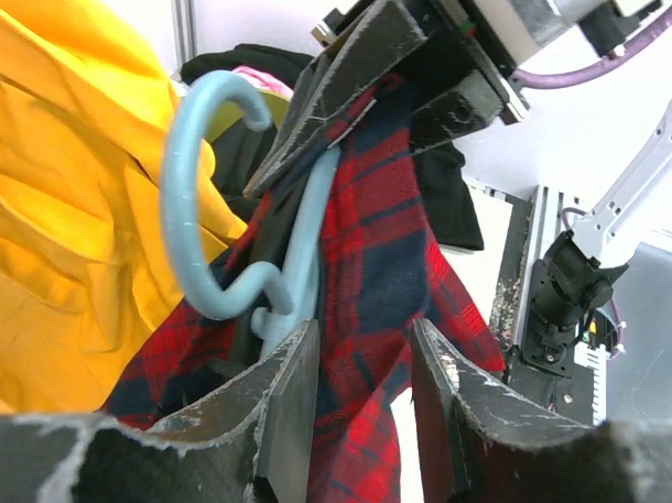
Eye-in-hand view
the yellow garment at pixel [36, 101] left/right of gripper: left
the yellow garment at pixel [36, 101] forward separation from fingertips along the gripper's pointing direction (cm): 15.0
